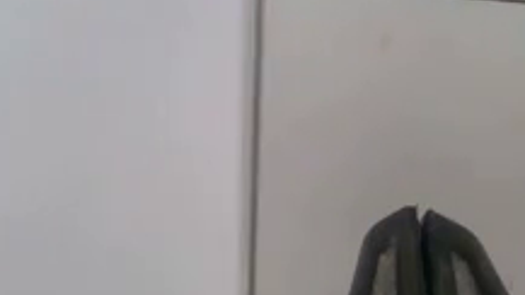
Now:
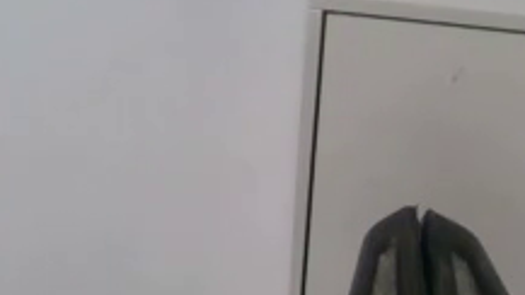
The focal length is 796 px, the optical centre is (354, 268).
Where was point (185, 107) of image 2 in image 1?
[135, 87]
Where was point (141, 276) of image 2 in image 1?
[98, 257]
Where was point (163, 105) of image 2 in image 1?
[114, 85]
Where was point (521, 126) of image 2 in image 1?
[449, 84]
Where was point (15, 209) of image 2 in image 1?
out of view
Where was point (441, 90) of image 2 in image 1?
[373, 50]
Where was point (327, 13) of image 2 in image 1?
out of view
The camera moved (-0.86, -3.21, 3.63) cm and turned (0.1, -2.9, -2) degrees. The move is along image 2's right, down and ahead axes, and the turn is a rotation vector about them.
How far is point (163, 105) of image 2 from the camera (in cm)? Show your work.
In image 1: (114, 85)
Lens distortion: small
Without the rotation = (114, 85) rotated by (-0.1, 2.9, 2) degrees = (164, 81)
Disparity in y = 81 − 105 = -24 px
Pixels from centre = 81 − 268 = -187 px
Depth = (focal length × move down − pixels from centre × move ahead) / disparity = (796 × (-3.21) − (-187) × 3.63) / (-24) = (-2555.16 − (-678.81)) / (-24) = -1876.35 / (-24) = 78.2 cm
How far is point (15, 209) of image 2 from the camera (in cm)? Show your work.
In image 1: out of view, so can't triangulate
Depth by eye ≈ 86.9 cm
